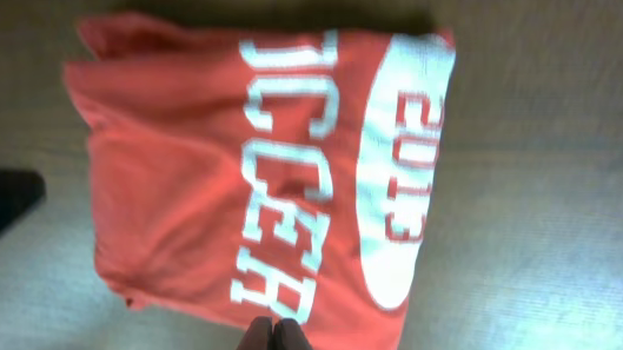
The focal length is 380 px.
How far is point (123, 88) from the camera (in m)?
0.219
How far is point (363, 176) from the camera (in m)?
0.184
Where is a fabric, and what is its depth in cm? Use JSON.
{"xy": [267, 131], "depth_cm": 19.6}
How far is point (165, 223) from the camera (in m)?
0.244
